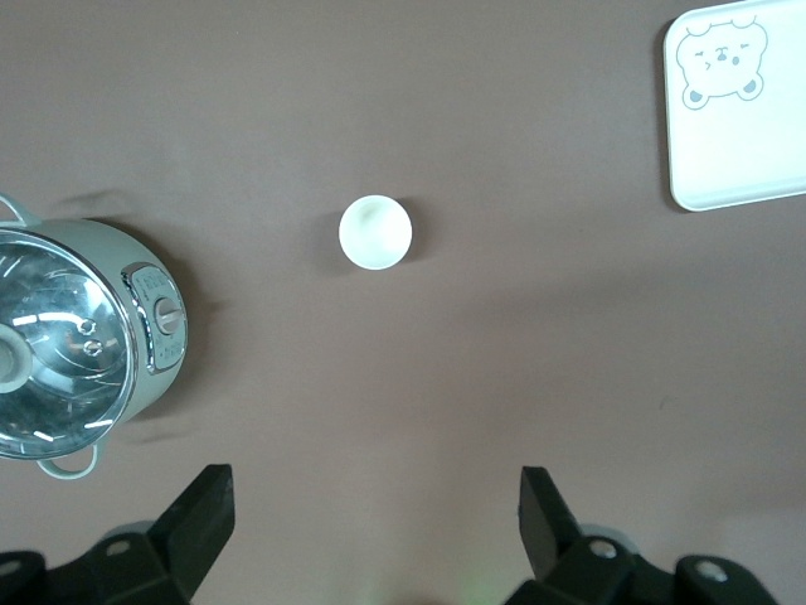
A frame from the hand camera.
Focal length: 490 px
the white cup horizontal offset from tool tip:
Left: 2.5 centimetres
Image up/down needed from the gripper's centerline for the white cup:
Up
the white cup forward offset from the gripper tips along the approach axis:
39.8 centimetres
